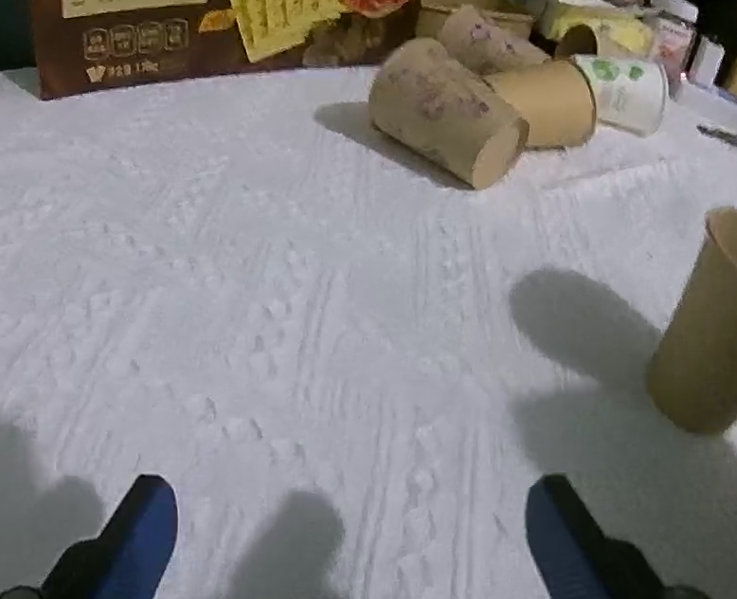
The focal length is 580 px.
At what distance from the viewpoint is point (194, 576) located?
0.15 meters

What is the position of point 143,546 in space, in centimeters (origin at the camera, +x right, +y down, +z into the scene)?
(-4.0, 4.4, 9.2)

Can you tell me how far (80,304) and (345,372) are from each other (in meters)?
0.12

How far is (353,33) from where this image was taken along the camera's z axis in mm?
469

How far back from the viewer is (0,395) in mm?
184

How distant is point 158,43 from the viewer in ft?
1.29

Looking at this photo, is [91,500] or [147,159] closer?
[91,500]

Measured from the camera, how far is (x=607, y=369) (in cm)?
25.1

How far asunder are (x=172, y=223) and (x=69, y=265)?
0.189 feet

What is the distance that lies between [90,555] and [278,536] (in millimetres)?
94

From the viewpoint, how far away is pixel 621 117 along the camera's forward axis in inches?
18.35

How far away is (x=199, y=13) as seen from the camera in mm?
394

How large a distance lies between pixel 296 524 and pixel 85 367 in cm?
10.1

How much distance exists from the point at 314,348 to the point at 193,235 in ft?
0.30

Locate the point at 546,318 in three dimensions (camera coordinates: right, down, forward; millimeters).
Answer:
(85, 9, 269)

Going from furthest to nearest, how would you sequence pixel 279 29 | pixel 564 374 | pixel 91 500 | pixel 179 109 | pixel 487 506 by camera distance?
pixel 279 29 > pixel 179 109 > pixel 564 374 > pixel 487 506 > pixel 91 500

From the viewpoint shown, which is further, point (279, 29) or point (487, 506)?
point (279, 29)

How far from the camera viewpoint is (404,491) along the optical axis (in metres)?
0.19

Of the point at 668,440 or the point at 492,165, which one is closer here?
the point at 668,440

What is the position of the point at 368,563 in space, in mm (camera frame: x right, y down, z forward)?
(1, 81, 166)

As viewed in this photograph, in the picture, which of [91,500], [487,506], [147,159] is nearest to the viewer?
[91,500]

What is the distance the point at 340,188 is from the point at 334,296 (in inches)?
3.72

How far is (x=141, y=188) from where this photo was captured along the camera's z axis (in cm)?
30.1
